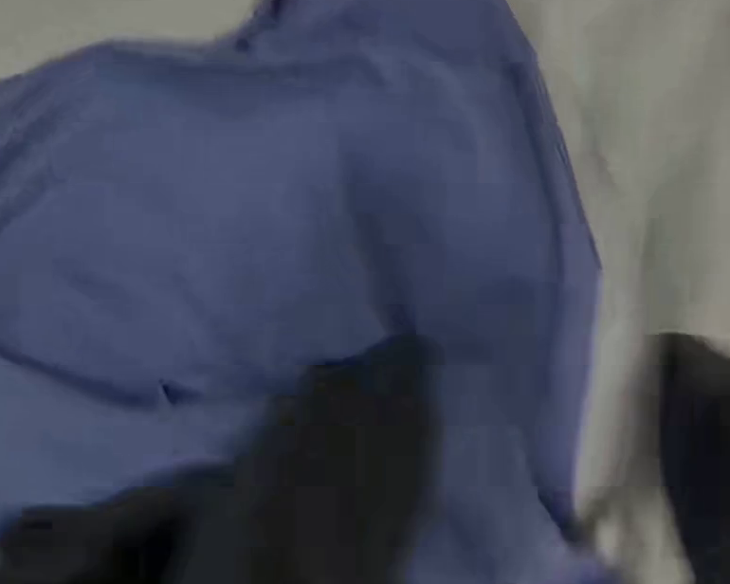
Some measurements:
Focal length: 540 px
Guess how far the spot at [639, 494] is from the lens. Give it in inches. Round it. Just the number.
8
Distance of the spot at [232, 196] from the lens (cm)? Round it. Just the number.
29
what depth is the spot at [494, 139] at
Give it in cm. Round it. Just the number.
25
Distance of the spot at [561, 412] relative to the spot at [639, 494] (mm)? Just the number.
48
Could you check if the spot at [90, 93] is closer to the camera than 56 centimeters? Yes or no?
yes
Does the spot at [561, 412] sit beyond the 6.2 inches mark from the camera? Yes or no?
yes
